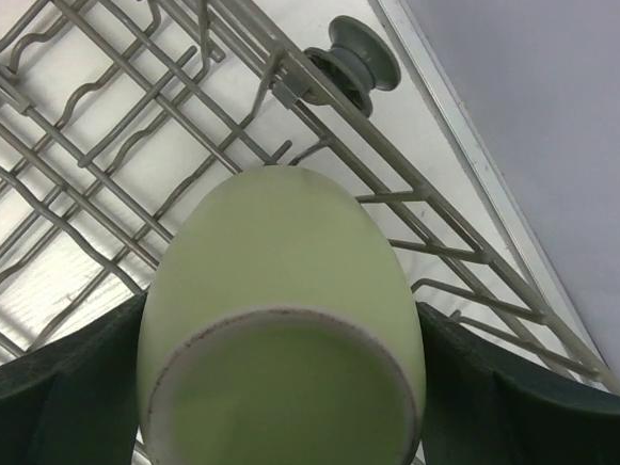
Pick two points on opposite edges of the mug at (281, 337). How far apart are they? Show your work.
Physical size ≈ 6.1 cm
Edges: (140, 337), (420, 337)
Apparent size = 420 - 140 = 280 px
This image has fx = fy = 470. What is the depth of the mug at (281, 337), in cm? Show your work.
Distance = focal length · physical size / apparent size = 470 · 6.1 / 280 = 10.2 cm
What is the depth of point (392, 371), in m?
0.092
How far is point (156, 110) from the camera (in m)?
0.210
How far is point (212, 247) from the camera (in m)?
0.105
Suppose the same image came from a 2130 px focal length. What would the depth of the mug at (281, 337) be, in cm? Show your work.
Distance = focal length · physical size / apparent size = 2130 · 6.1 / 280 = 46.4 cm
